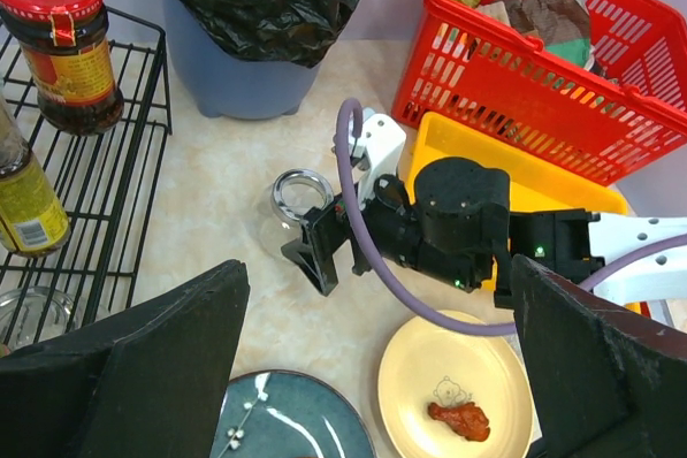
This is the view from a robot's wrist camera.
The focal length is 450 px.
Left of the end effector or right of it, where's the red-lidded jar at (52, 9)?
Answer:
left
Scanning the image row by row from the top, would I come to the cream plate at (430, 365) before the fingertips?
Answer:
no
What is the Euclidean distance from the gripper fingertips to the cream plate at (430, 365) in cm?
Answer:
about 43.6 centimetres
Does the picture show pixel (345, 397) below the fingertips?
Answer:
yes
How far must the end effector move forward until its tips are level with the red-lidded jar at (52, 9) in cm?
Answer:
about 21.2 centimetres
